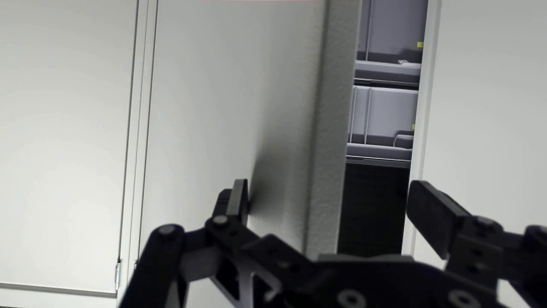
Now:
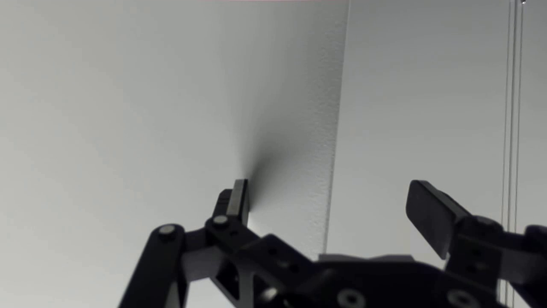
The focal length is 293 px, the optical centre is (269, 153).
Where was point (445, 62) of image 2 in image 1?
out of view
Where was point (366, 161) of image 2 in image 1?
[512, 147]
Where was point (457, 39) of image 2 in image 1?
out of view
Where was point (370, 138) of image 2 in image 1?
[517, 125]
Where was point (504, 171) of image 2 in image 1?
out of view
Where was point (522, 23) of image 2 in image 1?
out of view
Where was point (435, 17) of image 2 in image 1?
out of view
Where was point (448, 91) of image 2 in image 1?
out of view
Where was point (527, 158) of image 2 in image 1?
out of view
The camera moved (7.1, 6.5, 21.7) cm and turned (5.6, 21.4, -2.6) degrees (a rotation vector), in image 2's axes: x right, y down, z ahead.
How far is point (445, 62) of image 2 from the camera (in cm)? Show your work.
In image 1: out of view, so can't triangulate
Depth: about 69.1 cm
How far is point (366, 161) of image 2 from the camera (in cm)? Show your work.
In image 1: (512, 147)
Lens distortion: small
Without the rotation = (512, 147) rotated by (-5.6, -21.4, 2.6) degrees = (366, 181)
Shift in y = 181 - 161 = 20 px
Pixels from centre = 181 - 153 = 28 px
Depth = (focal length * move down - pixels from centre * move ahead) / shift = (293 * 6.5 - 28 * 21.7) / 20 = (1904.5 - 607.6) / 20 = 1296.9 / 20 = 64.8 cm
